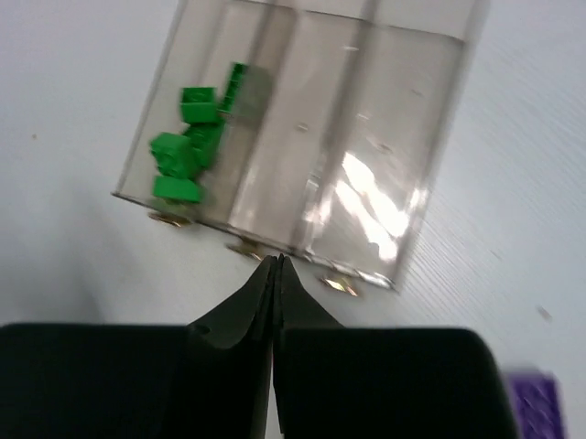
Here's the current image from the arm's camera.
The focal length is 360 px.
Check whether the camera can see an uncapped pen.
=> No.
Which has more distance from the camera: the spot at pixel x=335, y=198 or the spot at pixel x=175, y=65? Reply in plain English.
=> Comparing the spot at pixel x=175, y=65 with the spot at pixel x=335, y=198, the object at greater depth is the spot at pixel x=175, y=65.
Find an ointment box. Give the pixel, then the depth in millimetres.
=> No ointment box in view, so I can't say.
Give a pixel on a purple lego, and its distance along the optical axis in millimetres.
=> x=536, y=402, 254 mm
